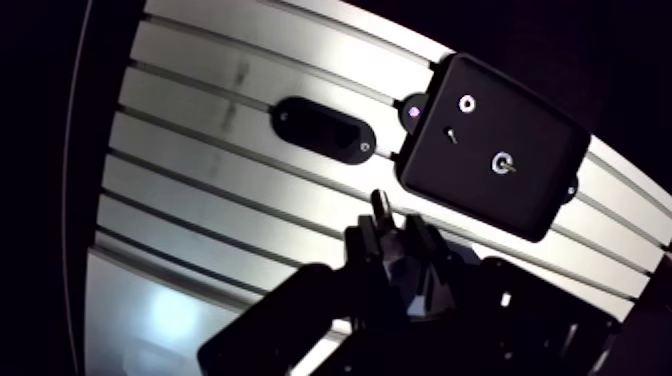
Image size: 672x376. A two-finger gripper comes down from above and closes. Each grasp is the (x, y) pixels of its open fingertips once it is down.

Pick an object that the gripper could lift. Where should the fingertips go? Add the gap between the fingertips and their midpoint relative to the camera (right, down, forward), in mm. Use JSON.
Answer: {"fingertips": [[522, 103], [531, 80]], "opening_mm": 27, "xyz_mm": [215, -105, 351]}

